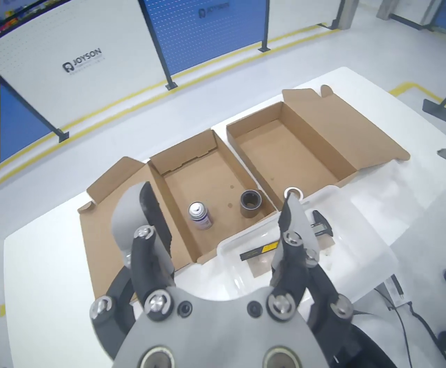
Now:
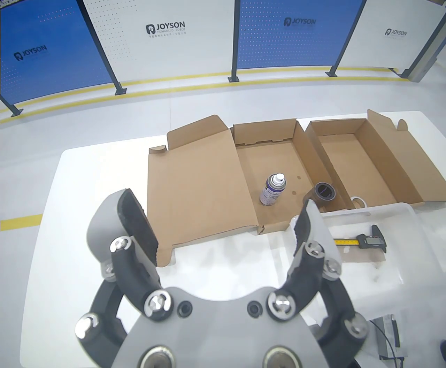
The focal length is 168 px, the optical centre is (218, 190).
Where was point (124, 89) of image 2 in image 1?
[67, 133]
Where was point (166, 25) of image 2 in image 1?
[82, 58]
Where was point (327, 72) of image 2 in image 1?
[260, 48]
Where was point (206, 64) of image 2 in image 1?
[139, 81]
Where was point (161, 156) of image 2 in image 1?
[91, 214]
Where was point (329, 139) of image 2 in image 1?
[253, 134]
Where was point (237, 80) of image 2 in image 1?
[175, 85]
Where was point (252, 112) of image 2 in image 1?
[199, 113]
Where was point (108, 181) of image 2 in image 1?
[49, 258]
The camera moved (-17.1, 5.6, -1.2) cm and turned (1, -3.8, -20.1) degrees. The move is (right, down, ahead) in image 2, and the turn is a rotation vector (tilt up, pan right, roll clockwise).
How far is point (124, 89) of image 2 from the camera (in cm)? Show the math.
Match in image 1: (67, 133)
Lens distortion: too large to triangulate
Depth by eye ≈ 205.6 cm
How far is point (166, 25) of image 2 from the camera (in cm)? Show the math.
Match in image 1: (82, 58)
Lens distortion: too large to triangulate
Depth by eye ≈ 161.3 cm
